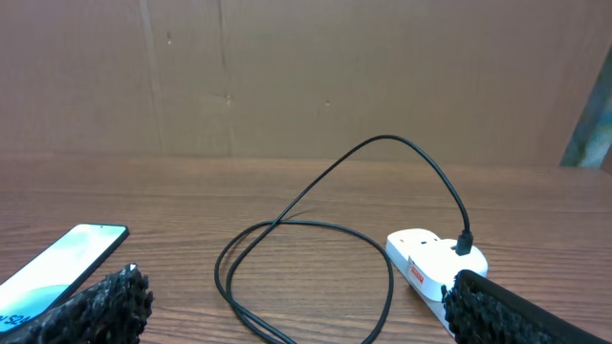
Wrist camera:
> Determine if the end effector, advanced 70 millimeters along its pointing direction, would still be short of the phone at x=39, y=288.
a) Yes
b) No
a
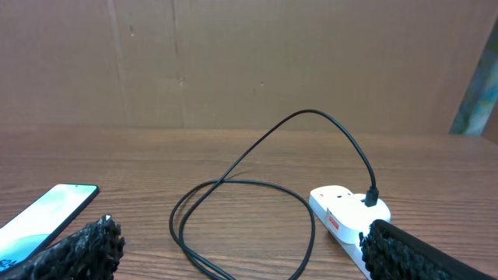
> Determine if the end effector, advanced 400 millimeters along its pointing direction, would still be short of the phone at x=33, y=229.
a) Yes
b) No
b
